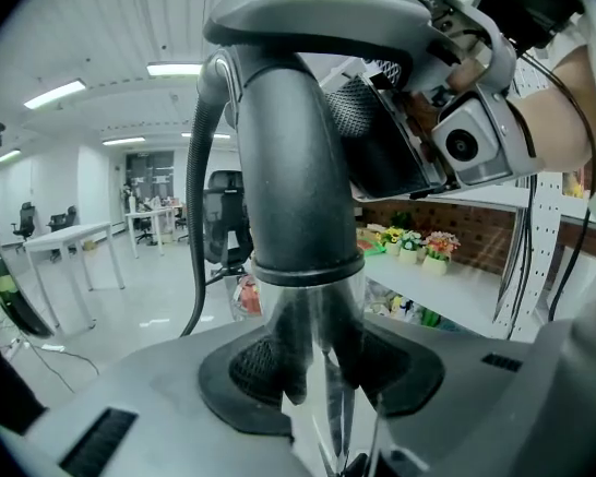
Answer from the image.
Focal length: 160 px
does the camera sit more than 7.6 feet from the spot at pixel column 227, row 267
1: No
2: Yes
1: No
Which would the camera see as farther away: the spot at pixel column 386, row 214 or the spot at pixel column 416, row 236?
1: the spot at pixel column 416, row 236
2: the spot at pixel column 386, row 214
2: the spot at pixel column 386, row 214
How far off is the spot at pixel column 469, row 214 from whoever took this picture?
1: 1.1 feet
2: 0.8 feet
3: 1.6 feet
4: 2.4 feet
4: 2.4 feet
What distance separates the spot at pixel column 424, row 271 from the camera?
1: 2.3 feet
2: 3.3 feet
1: 2.3 feet
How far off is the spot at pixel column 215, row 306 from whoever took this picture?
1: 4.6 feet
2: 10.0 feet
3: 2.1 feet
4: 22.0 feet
1: 4.6 feet
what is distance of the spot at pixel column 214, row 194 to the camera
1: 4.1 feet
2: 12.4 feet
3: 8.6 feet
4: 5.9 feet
1: 4.1 feet
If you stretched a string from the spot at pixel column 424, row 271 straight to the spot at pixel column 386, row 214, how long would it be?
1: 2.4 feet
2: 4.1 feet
1: 2.4 feet
